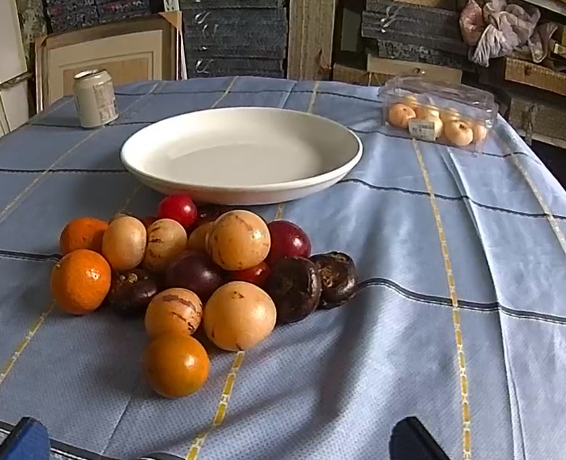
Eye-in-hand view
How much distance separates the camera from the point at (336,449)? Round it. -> 8 inches
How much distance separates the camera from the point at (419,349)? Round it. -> 10 inches
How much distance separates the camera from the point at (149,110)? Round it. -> 26 inches
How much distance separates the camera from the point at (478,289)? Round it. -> 12 inches
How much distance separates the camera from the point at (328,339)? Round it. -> 11 inches
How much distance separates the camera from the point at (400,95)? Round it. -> 24 inches
